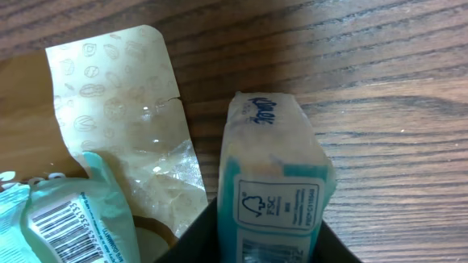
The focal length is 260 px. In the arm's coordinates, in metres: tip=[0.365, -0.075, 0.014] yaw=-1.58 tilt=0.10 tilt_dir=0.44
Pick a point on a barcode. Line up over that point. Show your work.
Barcode: pixel (61, 225)
Where the gripper would land: (258, 178)
Error right in the image ≈ -0.066 m
Error up in the image ≈ -0.002 m
Image right, in the arm's axes = (cos(yaw), sin(yaw)) = (cos(-1.58), sin(-1.58)) = (-0.009, -1.000)
Image up, in the arm's axes = (-sin(yaw), cos(yaw)) = (1.000, -0.009)
Move = error right * image right + error up * image up = -0.066 * (-0.009, -1.000) + (-0.002) * (1.000, -0.009) = (-0.001, 0.066) m
New position = tip + move = (0.365, -0.075) + (-0.001, 0.066) = (0.364, -0.009) m
Length of the move = sqrt((-0.001)^2 + 0.066^2) = 0.066 m
Lined up to begin with (within 0.02 m)? 0.066 >= 0.02, so no
